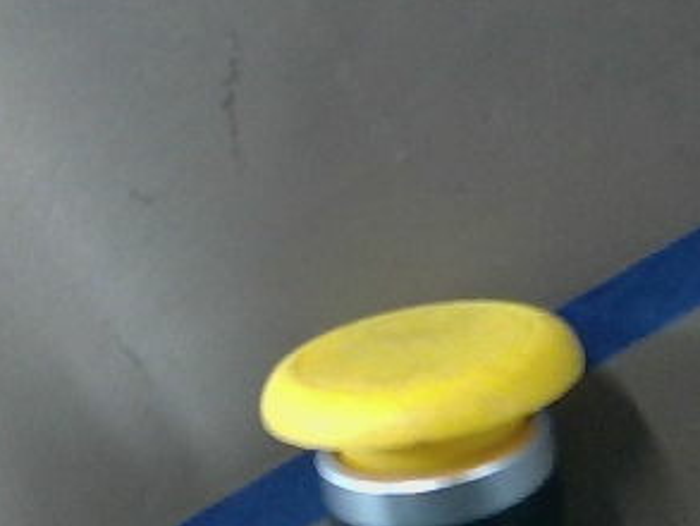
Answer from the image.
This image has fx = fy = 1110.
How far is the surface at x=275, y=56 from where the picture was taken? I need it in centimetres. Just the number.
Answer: 14.9
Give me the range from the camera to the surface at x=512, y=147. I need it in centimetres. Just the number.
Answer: 14.9
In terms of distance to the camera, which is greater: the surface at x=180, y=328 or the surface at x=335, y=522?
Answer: surface at x=180, y=328
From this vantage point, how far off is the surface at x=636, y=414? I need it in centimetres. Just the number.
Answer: 15.4
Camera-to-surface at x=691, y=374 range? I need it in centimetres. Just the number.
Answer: 15.2
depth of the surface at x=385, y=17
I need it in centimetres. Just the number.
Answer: 14.8
